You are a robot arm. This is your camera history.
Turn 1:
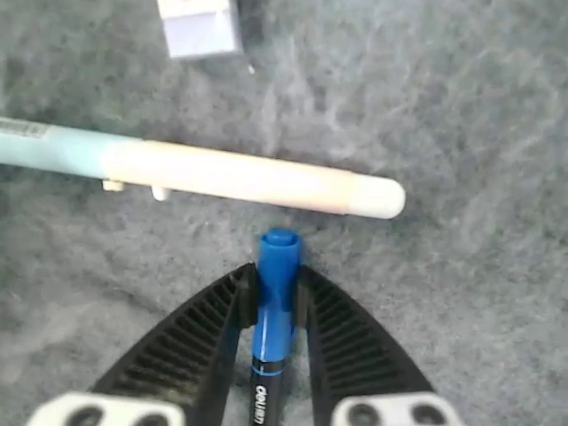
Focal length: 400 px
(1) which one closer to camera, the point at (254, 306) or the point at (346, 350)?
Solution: the point at (346, 350)
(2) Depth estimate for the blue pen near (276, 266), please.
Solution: 12 cm
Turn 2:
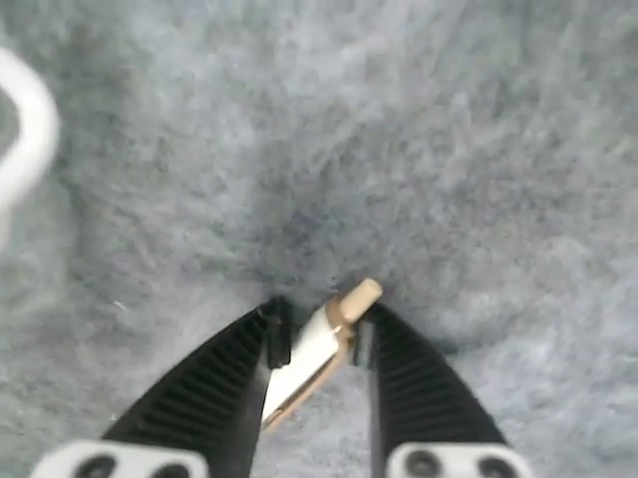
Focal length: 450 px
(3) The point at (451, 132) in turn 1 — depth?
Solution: 11 cm
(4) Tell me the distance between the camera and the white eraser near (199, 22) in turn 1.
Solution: 10 cm
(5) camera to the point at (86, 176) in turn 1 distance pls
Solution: 12 cm
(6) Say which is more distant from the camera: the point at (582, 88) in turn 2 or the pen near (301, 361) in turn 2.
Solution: the pen near (301, 361) in turn 2
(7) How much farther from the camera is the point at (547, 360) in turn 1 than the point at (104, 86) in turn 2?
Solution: 5 cm
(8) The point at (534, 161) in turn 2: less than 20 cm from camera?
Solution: yep
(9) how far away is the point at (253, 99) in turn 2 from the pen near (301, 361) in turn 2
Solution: 6 cm
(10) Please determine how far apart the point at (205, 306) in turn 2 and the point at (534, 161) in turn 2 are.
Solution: 9 cm
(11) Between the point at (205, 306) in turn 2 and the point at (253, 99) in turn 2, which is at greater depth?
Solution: the point at (205, 306) in turn 2
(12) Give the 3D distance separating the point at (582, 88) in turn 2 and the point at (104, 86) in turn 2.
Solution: 10 cm
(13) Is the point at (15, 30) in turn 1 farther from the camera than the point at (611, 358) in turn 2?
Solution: nope
